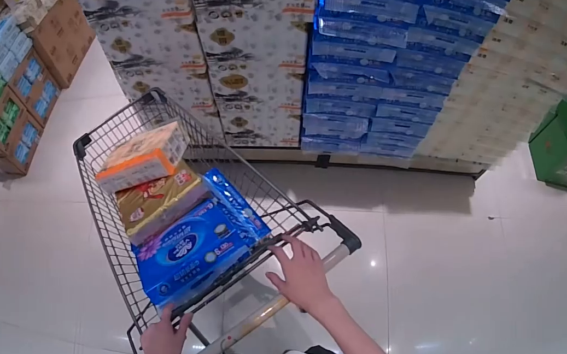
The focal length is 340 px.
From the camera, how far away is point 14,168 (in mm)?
1650

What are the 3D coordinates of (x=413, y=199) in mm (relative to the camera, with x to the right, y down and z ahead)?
(713, 112, 1745)

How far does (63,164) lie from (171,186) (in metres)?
1.44

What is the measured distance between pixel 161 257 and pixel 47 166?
63.39 inches

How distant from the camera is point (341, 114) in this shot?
4.296 feet

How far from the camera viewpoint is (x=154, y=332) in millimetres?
560

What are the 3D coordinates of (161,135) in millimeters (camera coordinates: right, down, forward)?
(-377, -136, 995)

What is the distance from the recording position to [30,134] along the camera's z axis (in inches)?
68.77

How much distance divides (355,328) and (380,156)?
116.1 centimetres

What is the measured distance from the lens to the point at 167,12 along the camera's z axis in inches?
34.81

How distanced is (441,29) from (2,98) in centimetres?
222.1

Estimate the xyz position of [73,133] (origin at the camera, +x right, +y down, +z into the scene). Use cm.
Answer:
(-136.3, -32.3, 188.3)

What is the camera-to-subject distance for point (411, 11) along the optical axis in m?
0.82

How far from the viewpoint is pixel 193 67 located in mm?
1139

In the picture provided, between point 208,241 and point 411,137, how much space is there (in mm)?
1043

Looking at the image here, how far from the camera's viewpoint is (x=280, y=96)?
131.0 centimetres

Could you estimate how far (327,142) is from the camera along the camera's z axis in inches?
59.43

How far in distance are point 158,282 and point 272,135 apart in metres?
0.98
